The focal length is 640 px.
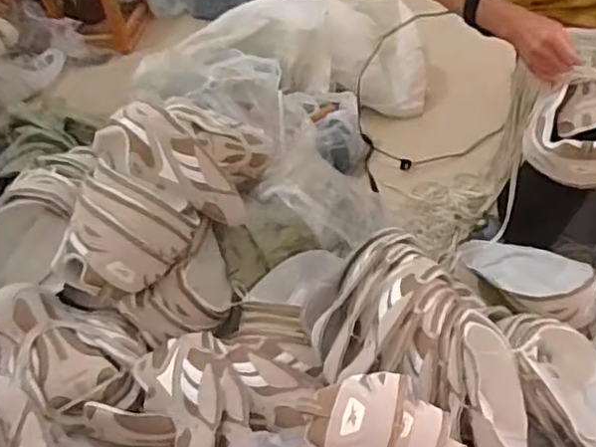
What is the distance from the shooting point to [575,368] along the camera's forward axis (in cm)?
94.0

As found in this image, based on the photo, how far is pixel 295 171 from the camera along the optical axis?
1.290 m

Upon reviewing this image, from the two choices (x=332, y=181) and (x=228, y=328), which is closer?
(x=228, y=328)

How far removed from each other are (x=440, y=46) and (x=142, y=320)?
48.21 inches

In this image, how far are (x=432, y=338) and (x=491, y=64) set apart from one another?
46.79 inches

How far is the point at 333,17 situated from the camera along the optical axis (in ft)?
5.312

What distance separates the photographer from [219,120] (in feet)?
4.046

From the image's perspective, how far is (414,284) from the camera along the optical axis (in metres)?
0.868

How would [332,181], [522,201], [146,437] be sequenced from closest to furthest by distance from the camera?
[146,437]
[522,201]
[332,181]

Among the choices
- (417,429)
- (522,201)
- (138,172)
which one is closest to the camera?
(417,429)

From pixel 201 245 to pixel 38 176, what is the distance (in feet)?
0.969

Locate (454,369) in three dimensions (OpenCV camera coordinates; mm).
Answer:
(200, 187, 792)

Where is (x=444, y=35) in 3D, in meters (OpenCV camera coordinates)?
(0.415, -0.528, 1.821)

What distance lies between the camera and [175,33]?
2277 mm

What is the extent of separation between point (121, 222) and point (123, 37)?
1.529 meters

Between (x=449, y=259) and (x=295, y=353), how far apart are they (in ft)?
1.595

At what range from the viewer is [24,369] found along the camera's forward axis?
0.920 metres

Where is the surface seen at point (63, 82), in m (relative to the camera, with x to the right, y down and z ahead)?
(-0.770, -0.461, 2.248)

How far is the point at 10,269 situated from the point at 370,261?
64.9cm

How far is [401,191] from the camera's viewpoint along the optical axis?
1.477m

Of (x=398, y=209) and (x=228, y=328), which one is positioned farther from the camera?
(x=398, y=209)

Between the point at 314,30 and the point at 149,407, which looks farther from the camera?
the point at 314,30

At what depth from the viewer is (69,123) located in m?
1.712
